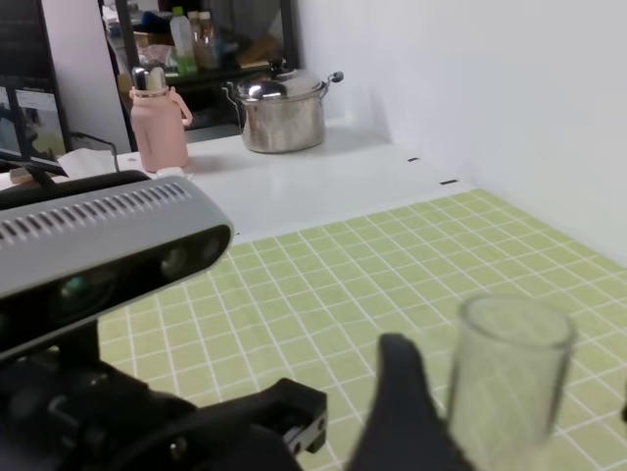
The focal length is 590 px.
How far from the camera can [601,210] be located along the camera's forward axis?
2.603 feet

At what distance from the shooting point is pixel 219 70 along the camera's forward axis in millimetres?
1901

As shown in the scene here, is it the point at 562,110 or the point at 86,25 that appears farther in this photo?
the point at 86,25

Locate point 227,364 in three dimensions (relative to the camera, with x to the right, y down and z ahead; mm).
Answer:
(-83, 125, 658)

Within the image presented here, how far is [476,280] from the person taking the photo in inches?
30.52

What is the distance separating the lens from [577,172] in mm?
819

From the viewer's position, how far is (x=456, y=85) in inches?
41.32

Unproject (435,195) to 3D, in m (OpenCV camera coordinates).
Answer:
(0.232, -0.097, 1.044)

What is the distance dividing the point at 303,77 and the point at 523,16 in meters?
0.591

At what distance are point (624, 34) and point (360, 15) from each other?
2.473ft

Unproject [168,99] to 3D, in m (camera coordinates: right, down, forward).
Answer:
(-0.277, -0.314, 1.240)

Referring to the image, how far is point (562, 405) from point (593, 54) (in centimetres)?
44.2

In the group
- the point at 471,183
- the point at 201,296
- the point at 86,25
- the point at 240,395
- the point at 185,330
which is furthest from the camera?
the point at 86,25

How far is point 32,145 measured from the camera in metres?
1.070

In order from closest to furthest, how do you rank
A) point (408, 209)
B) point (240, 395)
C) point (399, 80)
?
point (240, 395), point (408, 209), point (399, 80)

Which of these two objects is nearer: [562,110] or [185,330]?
[185,330]

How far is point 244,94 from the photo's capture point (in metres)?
1.326

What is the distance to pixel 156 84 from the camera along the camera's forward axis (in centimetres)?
122.4

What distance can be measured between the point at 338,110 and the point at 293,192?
0.564m

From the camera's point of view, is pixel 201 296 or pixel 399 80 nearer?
pixel 201 296

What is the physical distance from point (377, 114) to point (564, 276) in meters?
0.718

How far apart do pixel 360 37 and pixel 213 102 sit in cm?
78.1

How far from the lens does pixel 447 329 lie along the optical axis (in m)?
0.687
